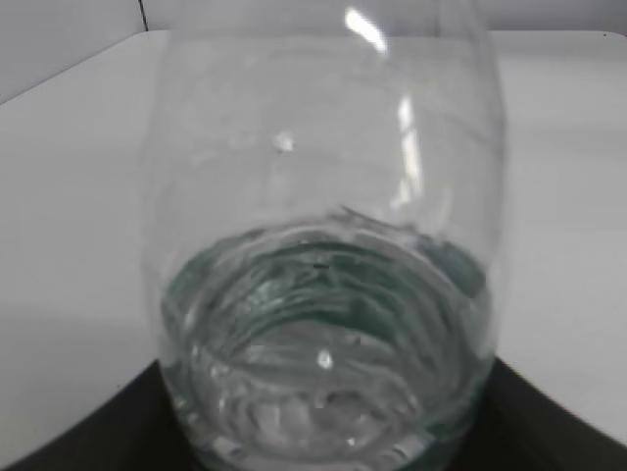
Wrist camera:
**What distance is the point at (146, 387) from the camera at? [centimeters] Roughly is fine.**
about 9 cm

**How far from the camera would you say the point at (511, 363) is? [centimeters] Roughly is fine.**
about 17 cm

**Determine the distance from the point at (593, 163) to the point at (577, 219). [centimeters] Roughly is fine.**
about 7 cm

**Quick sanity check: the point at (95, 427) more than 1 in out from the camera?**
yes

